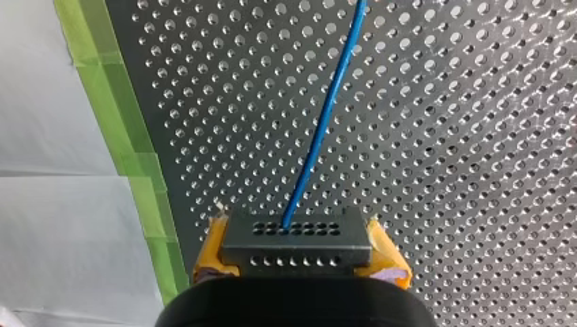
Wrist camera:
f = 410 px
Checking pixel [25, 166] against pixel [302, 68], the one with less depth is pixel [302, 68].
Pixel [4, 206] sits 50.1 cm from the camera.
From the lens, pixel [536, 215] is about 40.1 cm away.
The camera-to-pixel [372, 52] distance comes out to 35.0 cm.
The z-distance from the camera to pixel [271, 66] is 36.7 cm.
